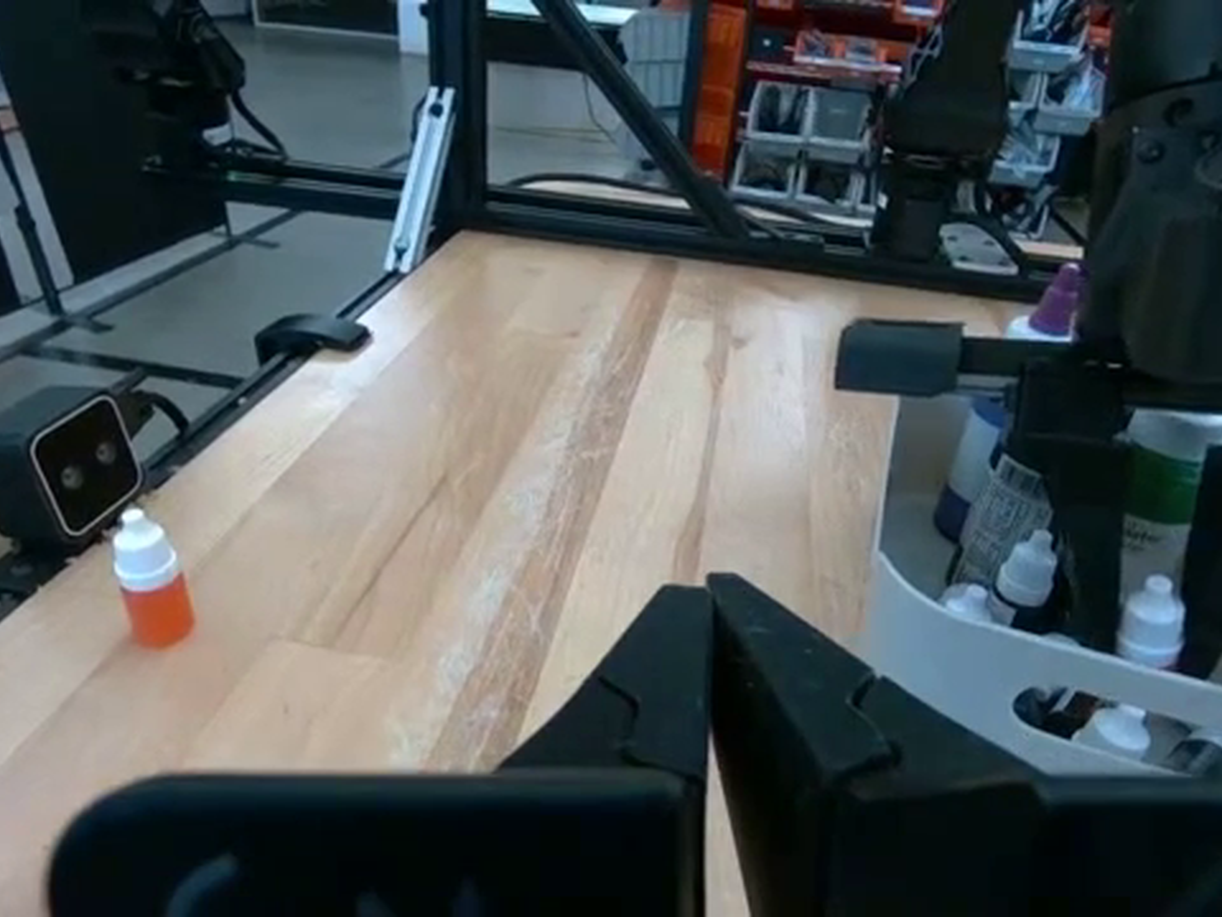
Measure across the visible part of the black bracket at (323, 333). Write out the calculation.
Physical size ≈ 6.5 cm
Edge pixels: (254, 342), (368, 328)
Size in the image = √((368 − 254)² + (342 − 328)²) = 115 px
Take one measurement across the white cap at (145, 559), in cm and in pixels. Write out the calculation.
Physical size ≈ 2.4 cm
Edge pixels: (145, 513), (145, 589)
Size in the image = 589 − 513 = 76 px
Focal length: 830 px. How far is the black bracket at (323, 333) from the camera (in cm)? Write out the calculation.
Depth = focal length × physical size / size in the image = 830 × 6.5 / 115 = 46.9 cm
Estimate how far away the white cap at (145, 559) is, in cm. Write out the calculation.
Depth = focal length × physical size / size in the image = 830 × 2.4 / 76 = 26.2 cm
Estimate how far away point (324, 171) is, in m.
0.70
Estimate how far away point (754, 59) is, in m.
2.09
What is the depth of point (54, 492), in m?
0.30
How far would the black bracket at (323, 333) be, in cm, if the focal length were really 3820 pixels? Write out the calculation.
Depth = focal length × physical size / size in the image = 3820 × 6.5 / 115 = 215.9 cm
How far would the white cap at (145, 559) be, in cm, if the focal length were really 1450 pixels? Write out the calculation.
Depth = focal length × physical size / size in the image = 1450 × 2.4 / 76 = 45.8 cm
